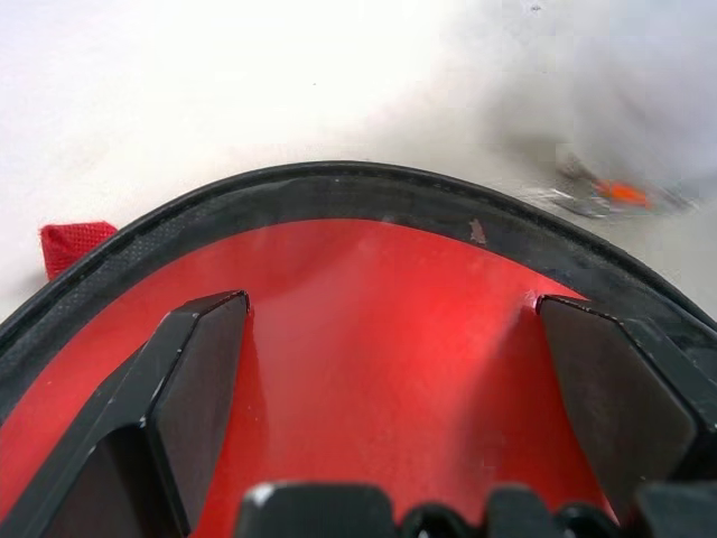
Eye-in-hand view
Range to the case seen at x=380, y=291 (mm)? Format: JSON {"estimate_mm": 112}
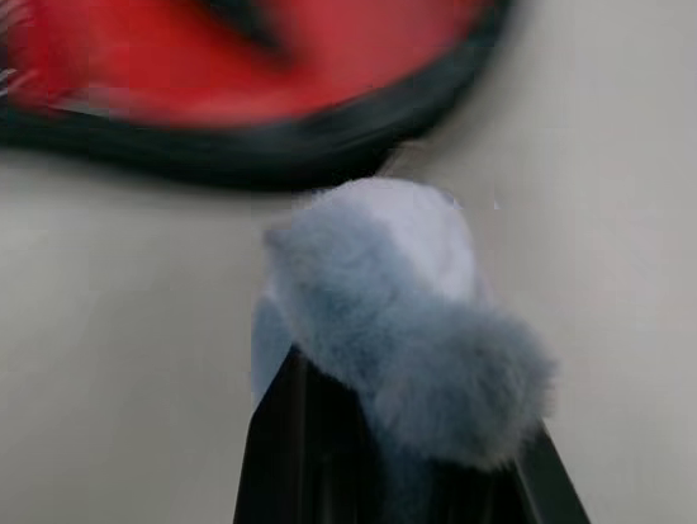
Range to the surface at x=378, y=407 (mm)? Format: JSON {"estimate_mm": 61}
